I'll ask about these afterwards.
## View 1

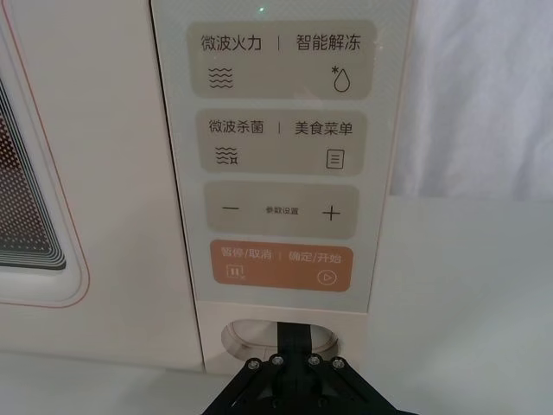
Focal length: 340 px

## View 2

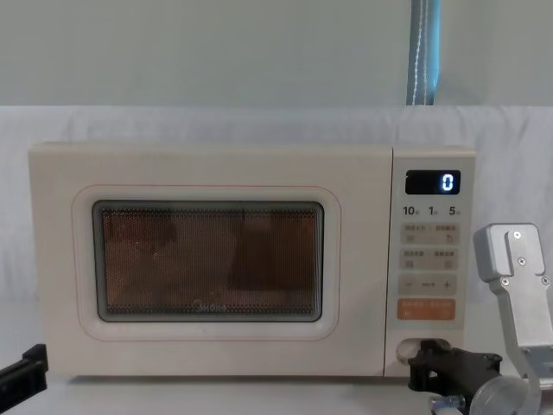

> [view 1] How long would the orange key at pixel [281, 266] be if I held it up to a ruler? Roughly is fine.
2 inches
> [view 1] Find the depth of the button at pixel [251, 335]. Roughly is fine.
6 inches
